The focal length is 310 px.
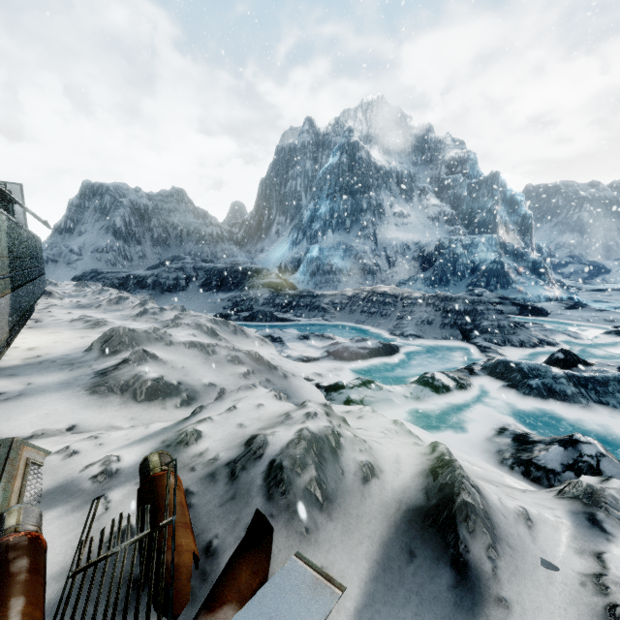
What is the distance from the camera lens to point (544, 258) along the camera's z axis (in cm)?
3997

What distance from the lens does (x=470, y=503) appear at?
7.27 ft

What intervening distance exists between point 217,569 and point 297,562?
52 centimetres

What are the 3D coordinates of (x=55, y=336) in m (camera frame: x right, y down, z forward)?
(-6.12, 0.64, 7.46)

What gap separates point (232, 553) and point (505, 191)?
49490mm

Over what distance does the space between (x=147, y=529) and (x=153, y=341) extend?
15.9 ft

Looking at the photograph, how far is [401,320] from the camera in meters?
13.2

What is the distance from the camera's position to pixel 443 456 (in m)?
2.72

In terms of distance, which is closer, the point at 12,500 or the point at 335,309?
the point at 12,500

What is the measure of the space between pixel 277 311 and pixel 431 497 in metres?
14.1

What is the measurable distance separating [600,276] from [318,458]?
250 ft

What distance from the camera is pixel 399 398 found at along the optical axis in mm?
6270

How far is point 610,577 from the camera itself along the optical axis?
6.06ft

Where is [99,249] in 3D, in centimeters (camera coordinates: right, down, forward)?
(-2050, -589, 3016)

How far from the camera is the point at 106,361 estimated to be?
17.5 feet

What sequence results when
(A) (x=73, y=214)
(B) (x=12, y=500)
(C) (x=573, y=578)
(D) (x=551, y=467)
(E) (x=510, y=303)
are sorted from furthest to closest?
(A) (x=73, y=214), (E) (x=510, y=303), (D) (x=551, y=467), (B) (x=12, y=500), (C) (x=573, y=578)

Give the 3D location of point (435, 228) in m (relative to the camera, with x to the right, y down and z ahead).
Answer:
(14.86, -9.70, 36.72)

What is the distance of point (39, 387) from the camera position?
14.6ft

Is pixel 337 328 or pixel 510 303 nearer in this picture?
pixel 337 328

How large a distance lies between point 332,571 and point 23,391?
4.75 metres

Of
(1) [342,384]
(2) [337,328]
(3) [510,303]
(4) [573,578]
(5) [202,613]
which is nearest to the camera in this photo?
(5) [202,613]

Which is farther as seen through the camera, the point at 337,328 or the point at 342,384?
the point at 337,328

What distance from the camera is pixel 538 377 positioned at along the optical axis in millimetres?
6926
